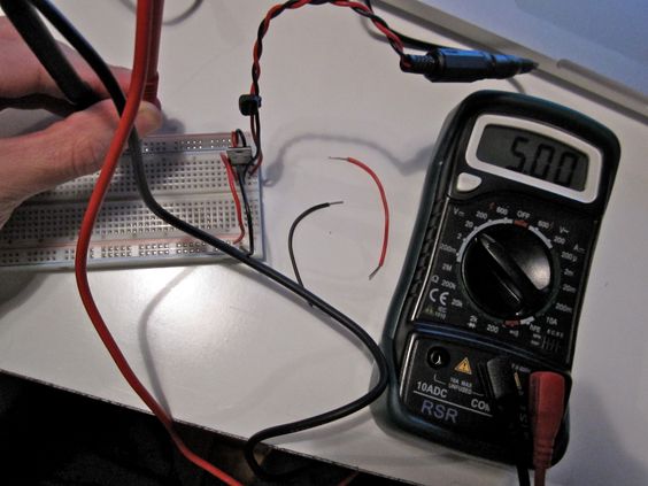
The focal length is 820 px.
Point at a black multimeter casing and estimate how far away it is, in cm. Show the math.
Pixel: (468, 325)
Opposite edges: (440, 442), (544, 101)
Apparent span = sqrt((544 - 440)^2 + (442 - 101)^2) = 357 px
Physical span ≈ 14.4 cm
Distance = focal length * physical span / apparent span = 820 * 14.4 / 357 = 33.1 cm
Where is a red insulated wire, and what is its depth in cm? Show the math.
Pixel: (384, 208)
Opposite edges: (363, 162), (384, 262)
Apparent span = sqrt((384 - 363)^2 + (262 - 162)^2) = 102 px
Physical span ≈ 4.5 cm
Distance = focal length * physical span / apparent span = 820 * 4.5 / 102 = 36.2 cm
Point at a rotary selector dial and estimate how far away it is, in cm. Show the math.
Pixel: (507, 270)
Opposite edges: (484, 226), (530, 315)
Apparent span = sqrt((530 - 484)^2 + (315 - 226)^2) = 100 px
Physical span ≈ 4.0 cm
Distance = focal length * physical span / apparent span = 820 * 4.0 / 100 = 32.8 cm
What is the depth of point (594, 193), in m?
0.340
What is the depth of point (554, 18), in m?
0.381
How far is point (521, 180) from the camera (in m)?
0.338
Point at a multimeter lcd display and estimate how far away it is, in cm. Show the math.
Pixel: (533, 155)
Opposite edges: (480, 139), (586, 174)
Apparent span = sqrt((586 - 480)^2 + (174 - 139)^2) = 112 px
Physical span ≈ 4.6 cm
Distance = focal length * physical span / apparent span = 820 * 4.6 / 112 = 33.7 cm
